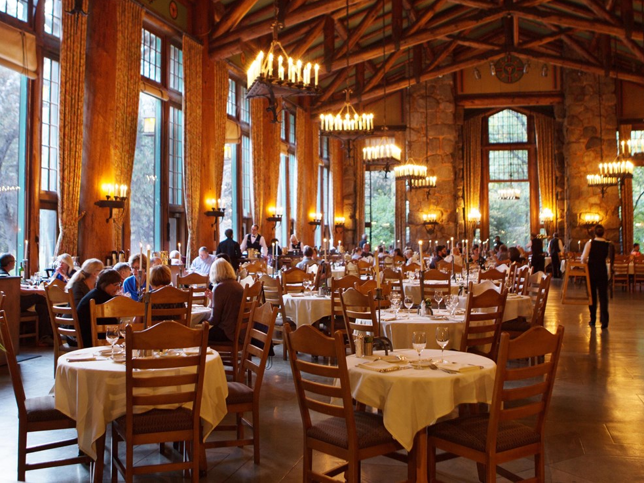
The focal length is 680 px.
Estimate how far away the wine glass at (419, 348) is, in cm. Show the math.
Endpoints: (418, 330), (420, 367)
True span ≈ 22.4 cm
Span in pixels = √((420 − 418)² + (367 − 330)²) = 37 px
Distance from the camera = focal length × true span ÷ span in pixels = 680 × 22.4 ÷ 37 = 411.7 cm
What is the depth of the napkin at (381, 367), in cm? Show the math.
Endpoints: (357, 366), (405, 366)
True span ≈ 26.6 cm
Span in pixels = 405 − 357 = 48 px
Distance from the camera = focal length × true span ÷ span in pixels = 680 × 26.6 ÷ 48 = 376.8 cm
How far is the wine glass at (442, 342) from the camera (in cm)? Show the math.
Endpoints: (444, 325), (440, 362)
True span ≈ 22.7 cm
Span in pixels = √((444 − 440)² + (362 − 325)²) = 37 px
Distance from the camera = focal length × true span ÷ span in pixels = 680 × 22.7 ÷ 37 = 417.2 cm
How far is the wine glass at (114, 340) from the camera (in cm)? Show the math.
Endpoints: (116, 324), (116, 360)
True span ≈ 21.7 cm
Span in pixels = 360 − 324 = 36 px
Distance from the camera = focal length × true span ÷ span in pixels = 680 × 21.7 ÷ 36 = 409.9 cm
